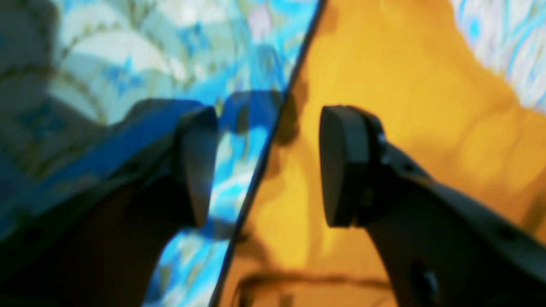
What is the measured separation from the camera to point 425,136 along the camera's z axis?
0.630ft

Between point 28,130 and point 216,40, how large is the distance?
2.80 inches

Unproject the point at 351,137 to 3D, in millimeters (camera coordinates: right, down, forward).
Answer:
(23, -5, 86)

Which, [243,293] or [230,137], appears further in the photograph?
[243,293]

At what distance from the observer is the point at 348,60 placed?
0.142 m

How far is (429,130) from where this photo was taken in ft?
0.630

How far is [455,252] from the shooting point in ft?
0.200

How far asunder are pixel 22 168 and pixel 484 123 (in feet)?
0.926

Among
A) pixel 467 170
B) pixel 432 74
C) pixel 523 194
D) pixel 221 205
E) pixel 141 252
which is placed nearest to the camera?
pixel 141 252

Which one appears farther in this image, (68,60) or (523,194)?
(523,194)

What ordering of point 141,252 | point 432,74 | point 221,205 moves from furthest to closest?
point 432,74 > point 221,205 > point 141,252

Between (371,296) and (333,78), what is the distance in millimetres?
179

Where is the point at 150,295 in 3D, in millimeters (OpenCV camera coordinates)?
(-58, 67, 138)

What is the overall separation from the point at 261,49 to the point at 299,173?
0.067 metres

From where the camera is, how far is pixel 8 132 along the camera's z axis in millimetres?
92

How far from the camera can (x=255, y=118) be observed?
5.16 inches

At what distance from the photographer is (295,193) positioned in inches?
6.16

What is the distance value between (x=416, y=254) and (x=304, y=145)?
0.271 ft

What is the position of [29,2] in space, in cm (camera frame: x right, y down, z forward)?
(-7.2, -4.5, 8.4)

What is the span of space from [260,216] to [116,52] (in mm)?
99

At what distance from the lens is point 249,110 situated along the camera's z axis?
128 millimetres

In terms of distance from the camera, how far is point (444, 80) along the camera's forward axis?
181mm

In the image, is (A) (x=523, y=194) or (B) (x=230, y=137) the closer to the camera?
(B) (x=230, y=137)
